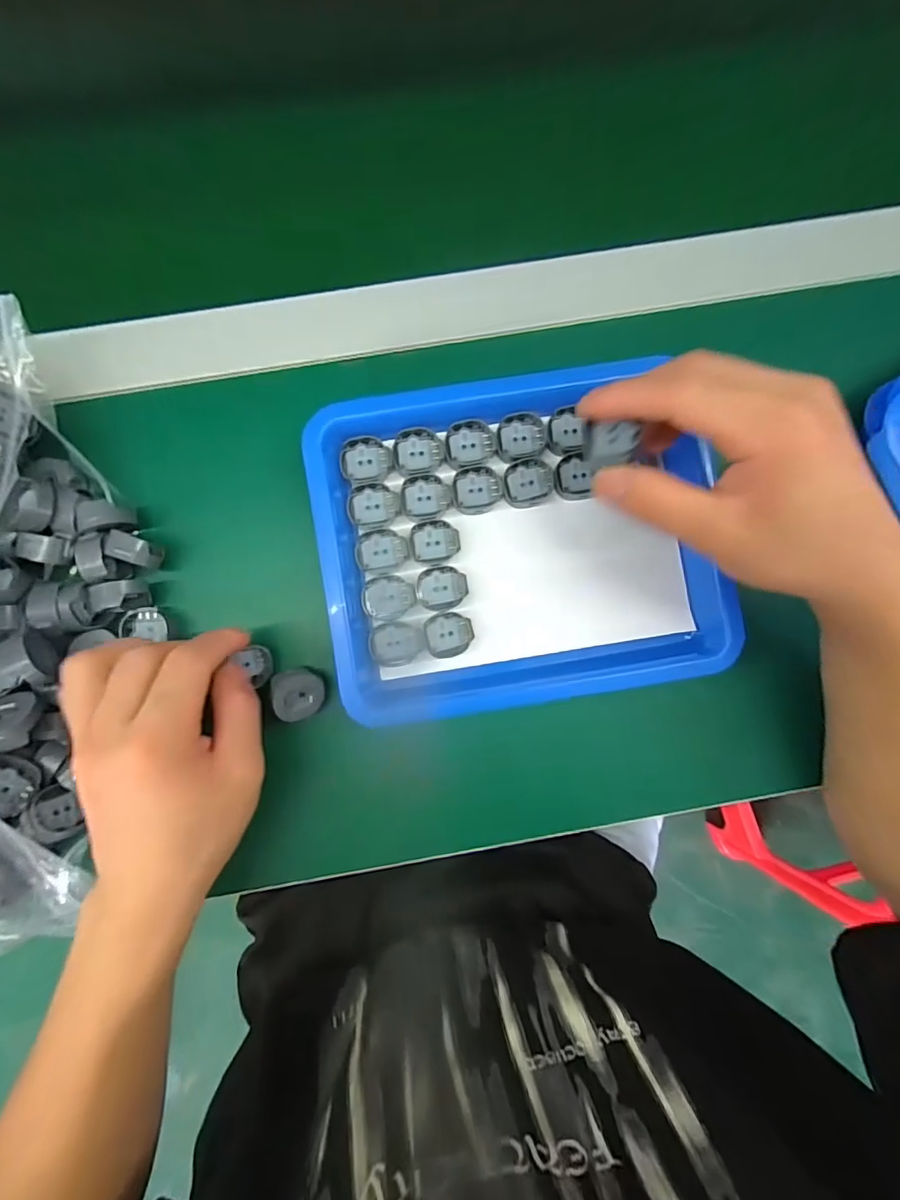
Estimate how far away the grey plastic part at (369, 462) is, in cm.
27.6
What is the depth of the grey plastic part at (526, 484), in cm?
28.2
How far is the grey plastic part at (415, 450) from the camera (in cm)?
27.5
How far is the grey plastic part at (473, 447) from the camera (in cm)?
27.7
